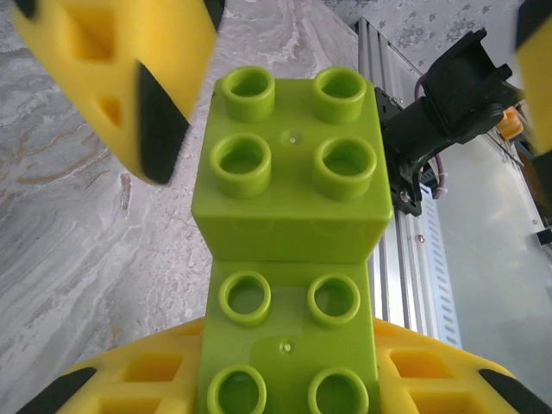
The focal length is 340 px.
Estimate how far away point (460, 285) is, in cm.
39.6
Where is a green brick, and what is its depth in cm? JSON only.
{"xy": [291, 210], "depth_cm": 5.3}
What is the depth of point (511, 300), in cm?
46.7
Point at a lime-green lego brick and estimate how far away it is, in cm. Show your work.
Location: (288, 347)
Endpoints: (203, 337), (373, 337)
Apparent span = 373 - 203 = 170 px
Physical span ≈ 3.0 cm
Distance = focal length * physical span / apparent span = 340 * 3.0 / 170 = 6.0 cm
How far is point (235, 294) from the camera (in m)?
0.064
